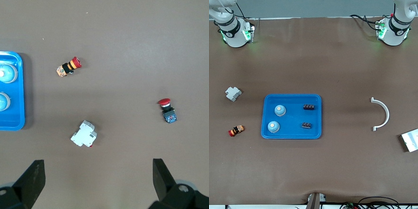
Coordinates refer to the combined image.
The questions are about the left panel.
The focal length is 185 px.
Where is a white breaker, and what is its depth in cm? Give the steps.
Position in the image: (84, 136)
Edge pixels: (78, 145), (93, 125)
Size in the image = √((93 - 78)² + (145 - 125)²) = 25 px
Real size ≈ 8.5 cm
Depth = focal length × real size / size in the image = 185 × 8.5 / 25 = 62.9 cm
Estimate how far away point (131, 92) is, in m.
0.623
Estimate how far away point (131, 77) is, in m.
0.616
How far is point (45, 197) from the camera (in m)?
0.689
